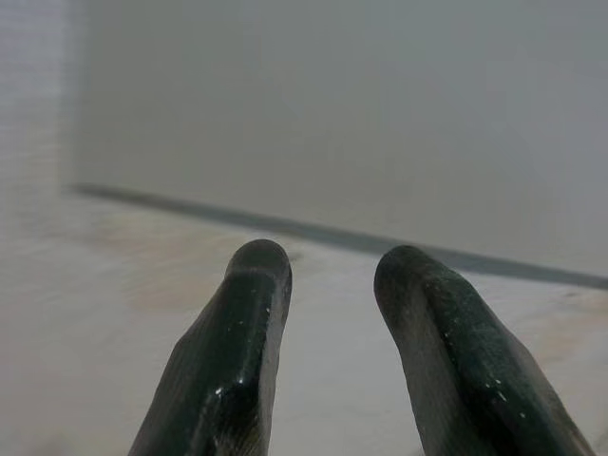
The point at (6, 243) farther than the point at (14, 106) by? Roughly 2.2 centimeters.
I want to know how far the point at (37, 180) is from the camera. It's about 14.3 centimeters away.
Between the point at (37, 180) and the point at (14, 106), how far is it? Straight line: 2.7 centimeters.
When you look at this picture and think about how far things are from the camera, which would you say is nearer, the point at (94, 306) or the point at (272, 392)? That would be the point at (272, 392).
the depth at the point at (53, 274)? The point at (53, 274) sits about 16.1 centimeters away.
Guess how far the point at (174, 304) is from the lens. About 17.9 centimeters from the camera.
